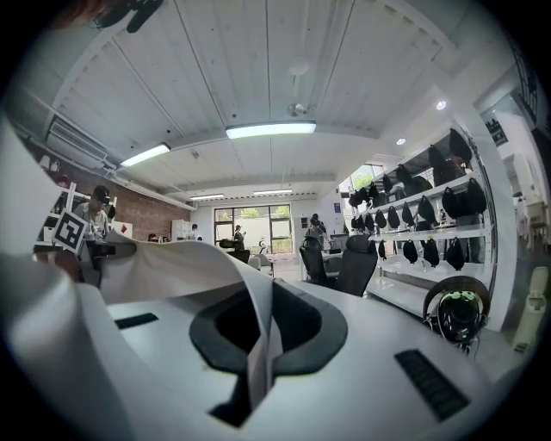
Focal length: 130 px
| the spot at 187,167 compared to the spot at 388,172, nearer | The spot at 388,172. |
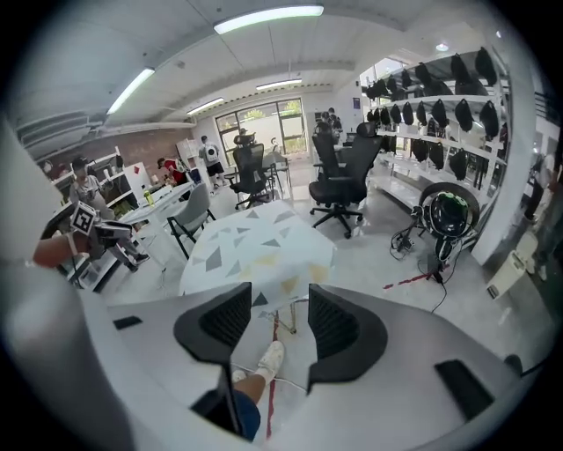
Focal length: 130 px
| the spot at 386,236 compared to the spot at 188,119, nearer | The spot at 386,236. |
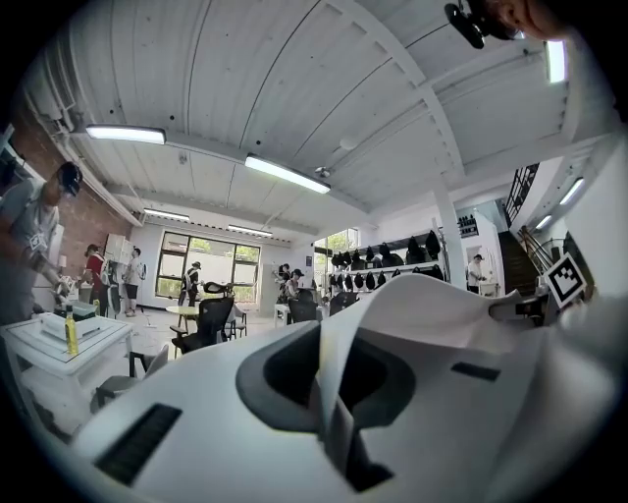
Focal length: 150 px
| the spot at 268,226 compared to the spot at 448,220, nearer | The spot at 448,220. |
